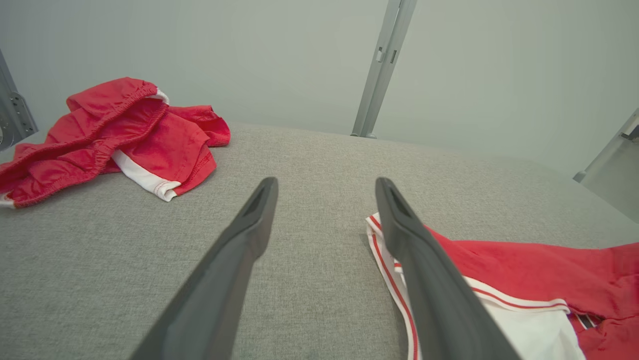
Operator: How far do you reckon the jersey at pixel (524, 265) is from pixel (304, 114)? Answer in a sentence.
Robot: I'd say 51.3 centimetres.
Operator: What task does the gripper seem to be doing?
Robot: It seems to be handling clothes laid on a grey surface, perhaps to fold or sort them.
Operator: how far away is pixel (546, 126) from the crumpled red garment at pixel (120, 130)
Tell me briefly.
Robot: Close to 99.9 centimetres.
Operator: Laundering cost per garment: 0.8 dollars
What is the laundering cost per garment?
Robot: 0.8 dollars
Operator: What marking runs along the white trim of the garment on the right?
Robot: Thin red stripes
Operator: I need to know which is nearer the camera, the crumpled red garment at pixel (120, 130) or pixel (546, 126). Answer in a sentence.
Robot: That's the crumpled red garment at pixel (120, 130).
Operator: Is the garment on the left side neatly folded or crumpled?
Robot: Crumpled
